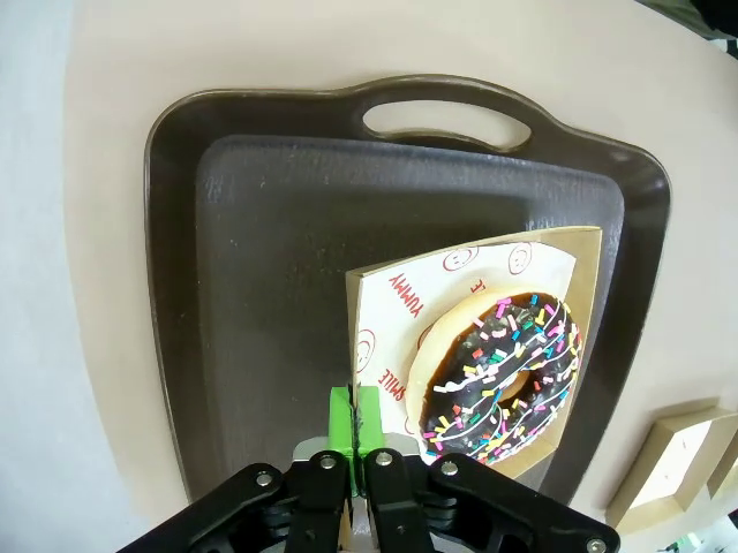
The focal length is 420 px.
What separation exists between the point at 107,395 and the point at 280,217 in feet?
0.565

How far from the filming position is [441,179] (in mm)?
219

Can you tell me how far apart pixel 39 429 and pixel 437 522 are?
0.320 metres

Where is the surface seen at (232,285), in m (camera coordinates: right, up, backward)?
(-0.072, 0.000, -0.226)

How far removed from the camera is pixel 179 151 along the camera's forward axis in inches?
7.63

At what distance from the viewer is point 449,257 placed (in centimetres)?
15.2

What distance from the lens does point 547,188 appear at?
22.5cm

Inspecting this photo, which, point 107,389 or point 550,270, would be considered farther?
point 107,389

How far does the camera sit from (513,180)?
0.222m

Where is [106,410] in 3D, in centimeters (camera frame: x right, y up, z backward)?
(-17.7, -8.8, -24.5)

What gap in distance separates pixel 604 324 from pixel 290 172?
8.83 inches

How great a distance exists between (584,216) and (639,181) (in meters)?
0.044

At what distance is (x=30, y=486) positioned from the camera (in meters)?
0.268

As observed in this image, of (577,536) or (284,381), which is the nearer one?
(577,536)

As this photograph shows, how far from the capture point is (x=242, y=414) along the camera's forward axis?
251mm

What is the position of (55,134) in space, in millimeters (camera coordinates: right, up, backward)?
(-180, 89, -188)

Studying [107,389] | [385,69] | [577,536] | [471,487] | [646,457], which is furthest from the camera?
[646,457]

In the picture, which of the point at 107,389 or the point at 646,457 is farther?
the point at 646,457

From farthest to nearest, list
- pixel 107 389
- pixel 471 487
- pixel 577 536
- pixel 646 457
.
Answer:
pixel 646 457
pixel 107 389
pixel 471 487
pixel 577 536

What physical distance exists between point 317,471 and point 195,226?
16.0 centimetres

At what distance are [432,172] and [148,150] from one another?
15.0 centimetres

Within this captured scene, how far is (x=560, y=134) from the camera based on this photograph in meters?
0.197

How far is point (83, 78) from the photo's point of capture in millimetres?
180
